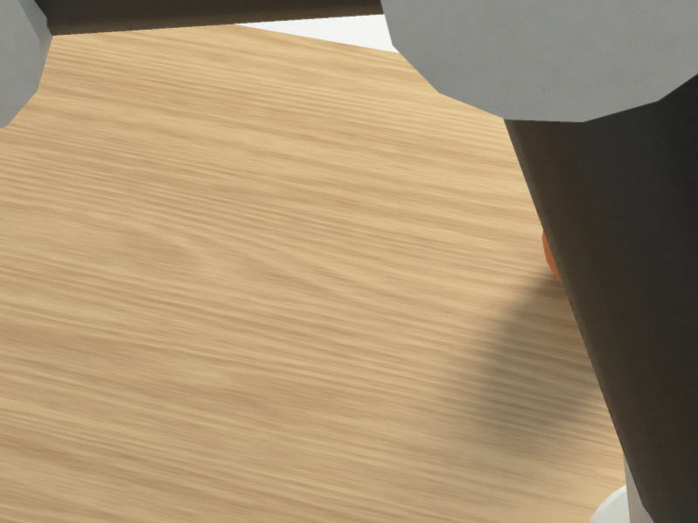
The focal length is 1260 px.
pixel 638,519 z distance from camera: 54.7 centimeters
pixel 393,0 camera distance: 28.0 centimeters
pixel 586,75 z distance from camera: 29.5 centimeters
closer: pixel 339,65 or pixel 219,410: pixel 219,410
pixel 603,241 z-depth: 36.7 centimeters
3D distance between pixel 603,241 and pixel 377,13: 9.9 centimeters
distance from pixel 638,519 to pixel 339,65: 43.3 centimeters
